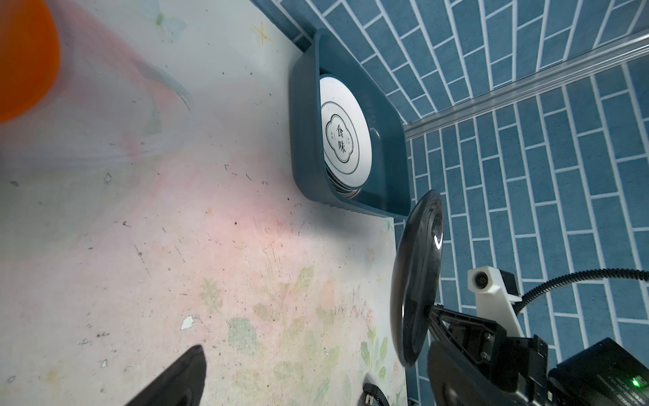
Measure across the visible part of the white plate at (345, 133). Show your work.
Real size ≈ 17.5 cm
Edges: (342, 82), (350, 186)
Apparent size = √((350 − 342)² + (186 − 82)²) = 104 px
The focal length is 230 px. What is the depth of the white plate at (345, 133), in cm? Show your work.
Distance from the camera = focal length × real size / apparent size = 230 × 17.5 / 104 = 38.7 cm
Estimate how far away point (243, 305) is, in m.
0.263
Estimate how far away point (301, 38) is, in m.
0.412
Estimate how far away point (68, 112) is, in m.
0.171
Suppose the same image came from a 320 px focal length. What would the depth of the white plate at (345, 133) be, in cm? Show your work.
Distance from the camera = focal length × real size / apparent size = 320 × 17.5 / 104 = 53.8 cm
